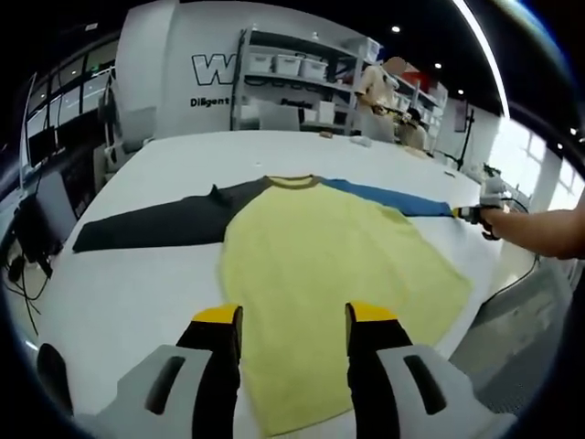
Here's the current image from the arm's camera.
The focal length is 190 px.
The estimated distance from pixel column 288, row 99 to the big white table at column 136, row 265 is 2.88 m.
The estimated distance from pixel column 377, row 267 to pixel column 255, row 151 is 0.56 m.
The estimated distance from pixel column 207, row 275 to pixel column 219, row 326 is 0.15 m.
The estimated distance from pixel column 431, row 297 to pixel column 152, row 123 is 2.42 m.
As far as I can tell, the big white table at column 136, row 265 is 0.19 m from the camera.
Of the two, pixel column 288, row 99 and pixel column 431, row 297, the one nearest the camera is pixel column 431, row 297.
